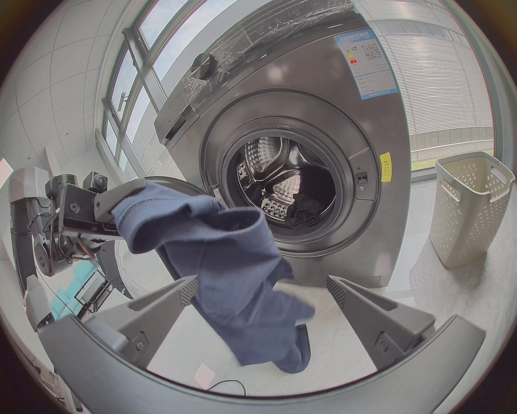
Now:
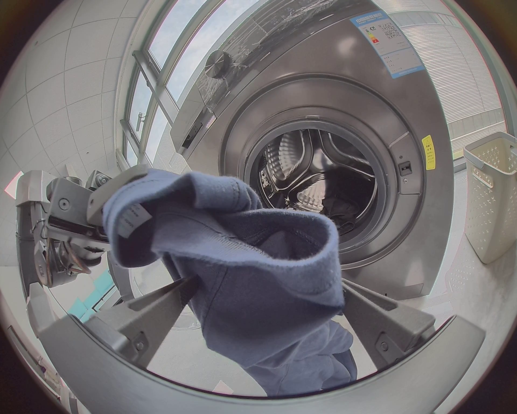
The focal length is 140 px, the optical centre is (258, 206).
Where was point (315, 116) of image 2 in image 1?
[286, 127]
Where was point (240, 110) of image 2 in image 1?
[221, 113]
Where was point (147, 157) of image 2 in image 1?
[127, 137]
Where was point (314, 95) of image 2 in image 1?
[287, 108]
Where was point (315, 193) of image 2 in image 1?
[291, 186]
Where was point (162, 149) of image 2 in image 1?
[142, 128]
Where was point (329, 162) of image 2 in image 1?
[304, 160]
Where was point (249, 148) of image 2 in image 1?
[227, 147]
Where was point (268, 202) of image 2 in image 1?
[243, 194]
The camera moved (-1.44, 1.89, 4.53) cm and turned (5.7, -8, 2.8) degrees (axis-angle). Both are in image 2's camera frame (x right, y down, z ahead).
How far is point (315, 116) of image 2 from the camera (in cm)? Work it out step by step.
In image 1: (286, 127)
Lens distortion: too large to triangulate
Estimated depth ~ 19.1 cm
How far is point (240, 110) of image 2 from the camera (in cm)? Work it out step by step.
In image 1: (221, 113)
Lens distortion: too large to triangulate
Estimated depth ~ 24.0 cm
